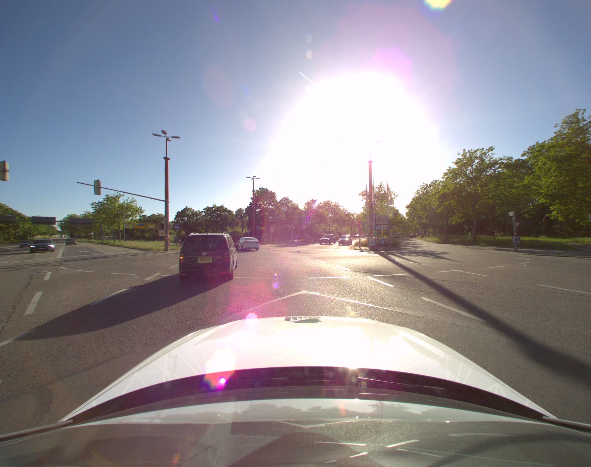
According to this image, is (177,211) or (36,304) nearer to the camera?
(36,304)

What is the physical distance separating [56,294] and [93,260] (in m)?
10.7

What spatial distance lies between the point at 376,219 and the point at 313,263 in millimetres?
25086

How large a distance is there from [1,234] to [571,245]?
483 feet

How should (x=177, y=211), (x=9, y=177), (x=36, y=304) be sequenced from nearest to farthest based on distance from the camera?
(x=36, y=304) < (x=9, y=177) < (x=177, y=211)

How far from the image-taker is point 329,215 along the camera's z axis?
7074 centimetres

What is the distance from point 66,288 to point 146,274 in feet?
7.42

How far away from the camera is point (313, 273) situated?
8227mm

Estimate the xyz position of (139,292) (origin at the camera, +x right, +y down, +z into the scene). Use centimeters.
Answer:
(-436, 161, 603)

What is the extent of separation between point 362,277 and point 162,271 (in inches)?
327

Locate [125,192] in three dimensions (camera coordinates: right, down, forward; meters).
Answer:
(-15.25, -3.43, 19.42)

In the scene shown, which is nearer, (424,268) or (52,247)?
(424,268)

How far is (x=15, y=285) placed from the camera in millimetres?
7585

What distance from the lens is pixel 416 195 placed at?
6287 cm

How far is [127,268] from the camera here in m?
10.9

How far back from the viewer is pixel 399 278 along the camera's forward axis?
705cm

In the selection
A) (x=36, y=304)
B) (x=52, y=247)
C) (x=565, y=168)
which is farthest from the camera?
(x=565, y=168)

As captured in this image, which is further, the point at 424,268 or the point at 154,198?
the point at 154,198

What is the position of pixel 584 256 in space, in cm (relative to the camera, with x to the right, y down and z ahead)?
(1785, 150, 1387)

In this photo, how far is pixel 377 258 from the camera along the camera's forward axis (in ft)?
44.3

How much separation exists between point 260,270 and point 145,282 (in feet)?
13.0

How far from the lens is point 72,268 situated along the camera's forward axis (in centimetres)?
1115

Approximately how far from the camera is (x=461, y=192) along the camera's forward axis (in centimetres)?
3343
